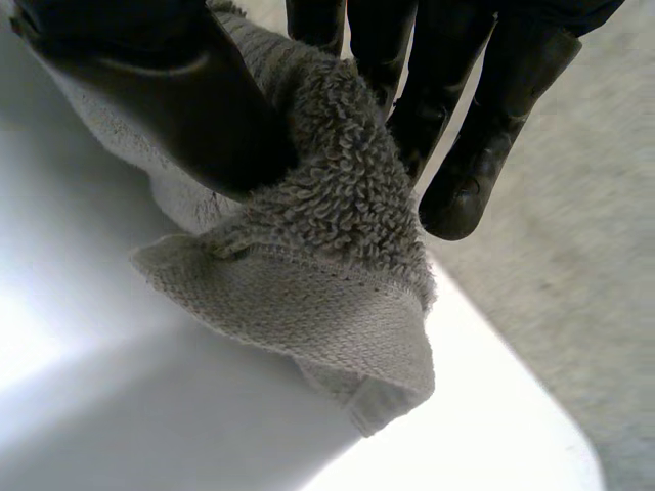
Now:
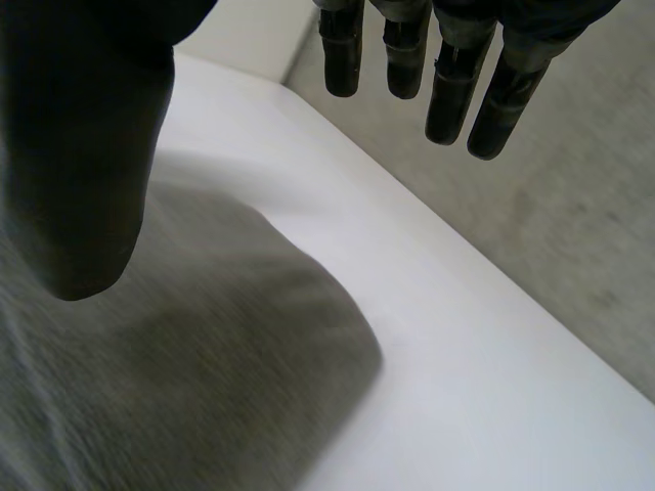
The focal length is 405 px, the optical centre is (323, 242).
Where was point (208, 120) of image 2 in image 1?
out of view
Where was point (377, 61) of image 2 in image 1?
out of view
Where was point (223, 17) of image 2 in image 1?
out of view
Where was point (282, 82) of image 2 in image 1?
out of view
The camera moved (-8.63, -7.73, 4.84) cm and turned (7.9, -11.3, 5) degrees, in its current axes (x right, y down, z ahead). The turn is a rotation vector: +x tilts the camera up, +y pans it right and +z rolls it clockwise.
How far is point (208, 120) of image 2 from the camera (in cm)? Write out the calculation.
Same point in image 1: out of view, so can't triangulate
Depth by eye ≈ 57.2 cm
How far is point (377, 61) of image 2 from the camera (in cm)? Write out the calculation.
Same point in image 1: out of view, so can't triangulate
Depth by eye ≈ 80.1 cm
